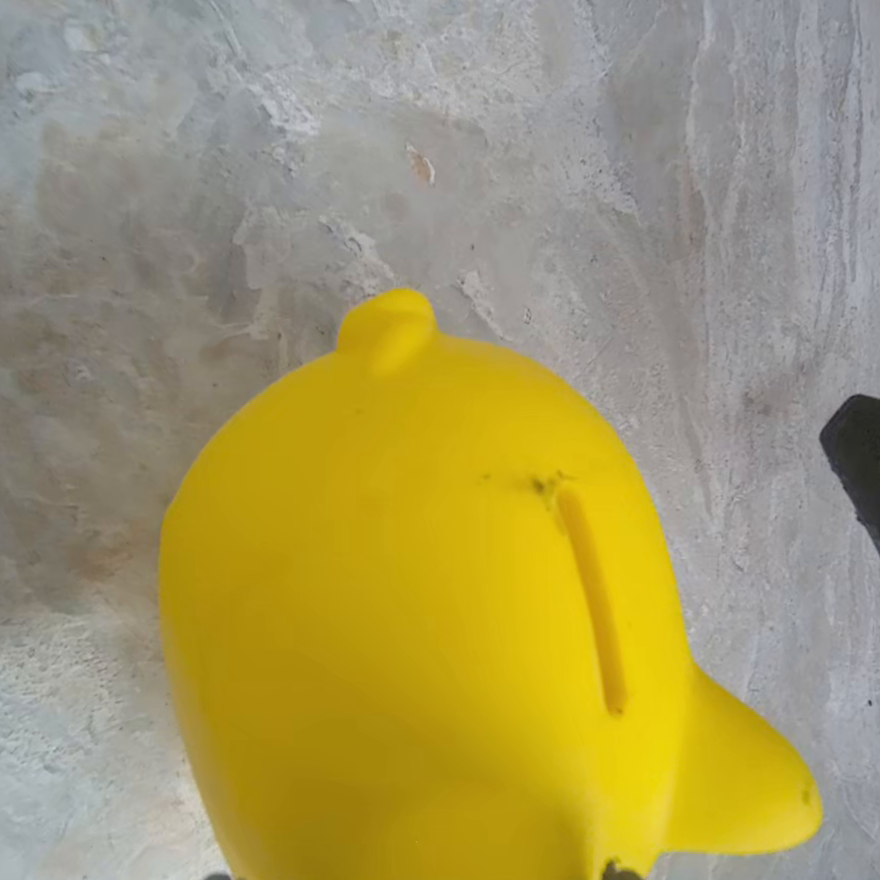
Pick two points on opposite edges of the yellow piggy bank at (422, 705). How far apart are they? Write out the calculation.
Real span ≈ 8.2 cm
Opposite edges: (231, 865), (654, 512)
Apparent span = √((654 − 231)² + (865 − 512)²) = 551 px
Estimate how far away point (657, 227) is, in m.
0.25
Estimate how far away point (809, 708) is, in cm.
29.7
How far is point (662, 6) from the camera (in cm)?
25.9
